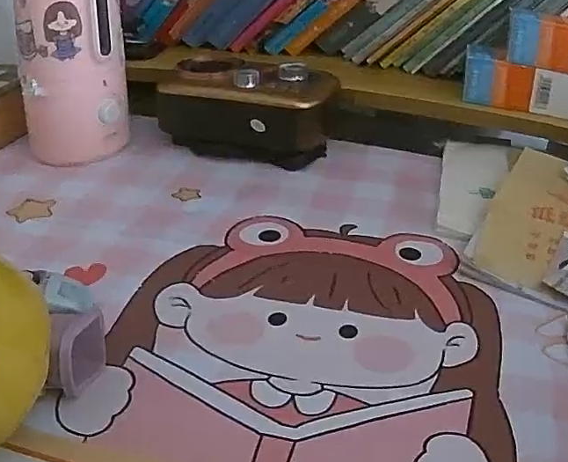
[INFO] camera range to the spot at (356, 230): 0.42 metres
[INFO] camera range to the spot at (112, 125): 0.50 metres
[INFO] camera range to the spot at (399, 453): 0.26 metres
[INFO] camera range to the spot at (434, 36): 0.57 metres
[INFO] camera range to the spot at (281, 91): 0.48 metres
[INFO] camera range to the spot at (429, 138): 0.55 metres
